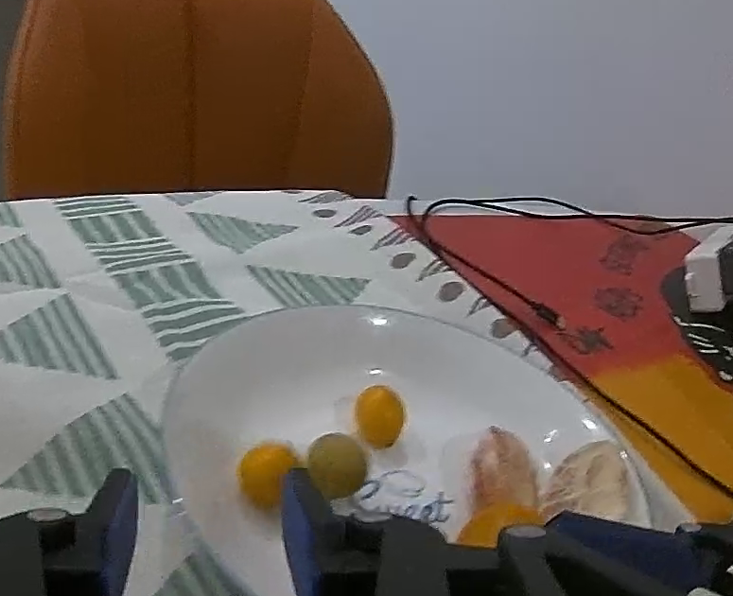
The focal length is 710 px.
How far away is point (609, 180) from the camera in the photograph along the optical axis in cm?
95.5

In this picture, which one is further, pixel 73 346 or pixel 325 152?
pixel 325 152

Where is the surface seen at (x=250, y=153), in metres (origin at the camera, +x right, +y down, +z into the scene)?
(-0.135, -0.172, 0.816)

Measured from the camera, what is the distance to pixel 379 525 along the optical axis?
0.343 ft

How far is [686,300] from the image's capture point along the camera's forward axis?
0.628 metres

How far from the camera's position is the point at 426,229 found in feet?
1.890

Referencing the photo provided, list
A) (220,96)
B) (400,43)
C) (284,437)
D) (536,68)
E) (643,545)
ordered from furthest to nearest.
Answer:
(400,43), (536,68), (220,96), (284,437), (643,545)

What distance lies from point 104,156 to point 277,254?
0.301m

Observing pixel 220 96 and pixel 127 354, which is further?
pixel 220 96

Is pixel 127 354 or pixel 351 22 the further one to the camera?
pixel 351 22

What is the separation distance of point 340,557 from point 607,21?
0.978 meters

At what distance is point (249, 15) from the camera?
0.771m

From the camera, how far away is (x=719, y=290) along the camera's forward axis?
591 mm

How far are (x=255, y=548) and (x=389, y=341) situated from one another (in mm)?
141

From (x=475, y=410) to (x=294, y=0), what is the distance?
632 mm

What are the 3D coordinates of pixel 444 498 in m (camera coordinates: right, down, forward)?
(0.036, 0.087, 0.302)

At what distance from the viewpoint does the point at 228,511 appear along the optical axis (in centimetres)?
24.4

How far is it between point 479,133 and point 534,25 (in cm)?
21.4

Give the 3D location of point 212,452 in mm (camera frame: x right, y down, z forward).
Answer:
(-58, 60, 261)

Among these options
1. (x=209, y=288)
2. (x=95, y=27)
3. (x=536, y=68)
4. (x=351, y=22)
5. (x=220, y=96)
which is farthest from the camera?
(x=351, y=22)

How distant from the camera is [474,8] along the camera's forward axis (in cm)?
110.9

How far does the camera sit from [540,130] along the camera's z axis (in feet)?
3.426

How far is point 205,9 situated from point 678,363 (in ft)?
2.011
